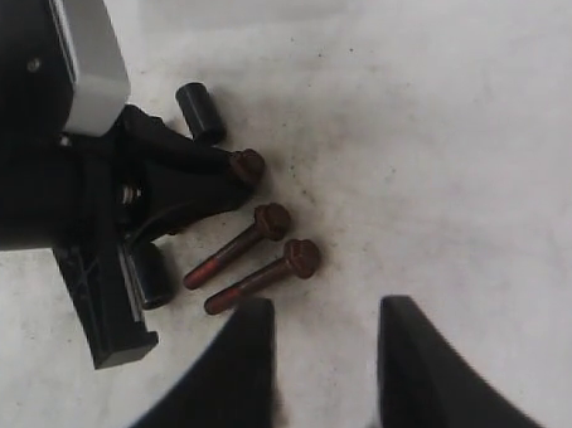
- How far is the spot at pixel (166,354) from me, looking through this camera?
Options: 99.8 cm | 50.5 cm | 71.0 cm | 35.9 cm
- 35.9 cm
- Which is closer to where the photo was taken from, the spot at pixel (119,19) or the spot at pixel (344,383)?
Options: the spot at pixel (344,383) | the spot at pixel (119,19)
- the spot at pixel (344,383)
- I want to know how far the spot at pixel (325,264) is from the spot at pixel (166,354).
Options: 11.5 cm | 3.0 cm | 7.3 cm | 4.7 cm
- 11.5 cm
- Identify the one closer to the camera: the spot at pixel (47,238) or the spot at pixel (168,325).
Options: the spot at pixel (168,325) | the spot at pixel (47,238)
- the spot at pixel (47,238)
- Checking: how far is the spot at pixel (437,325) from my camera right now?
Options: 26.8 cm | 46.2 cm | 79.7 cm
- 26.8 cm
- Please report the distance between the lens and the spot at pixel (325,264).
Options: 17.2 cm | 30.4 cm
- 30.4 cm
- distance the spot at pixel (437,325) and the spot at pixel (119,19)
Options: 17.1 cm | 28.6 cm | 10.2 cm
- 28.6 cm
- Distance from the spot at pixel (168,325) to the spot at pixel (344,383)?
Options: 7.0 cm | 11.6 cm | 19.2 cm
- 11.6 cm
